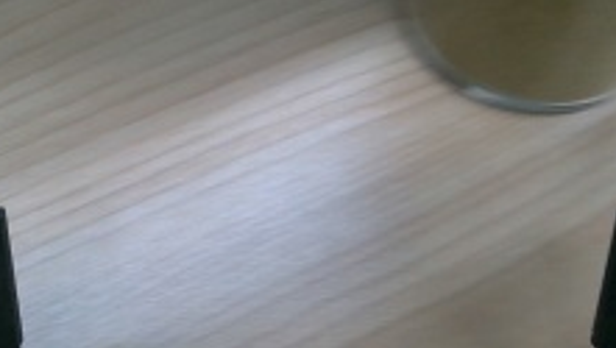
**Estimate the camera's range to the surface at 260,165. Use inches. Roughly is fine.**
6

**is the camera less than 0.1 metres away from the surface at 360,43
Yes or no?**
no

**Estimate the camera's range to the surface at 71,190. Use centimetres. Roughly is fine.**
14

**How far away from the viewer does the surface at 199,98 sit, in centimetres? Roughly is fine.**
16

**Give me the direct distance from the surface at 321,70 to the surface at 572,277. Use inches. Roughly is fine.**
3

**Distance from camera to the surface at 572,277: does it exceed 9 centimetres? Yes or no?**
yes

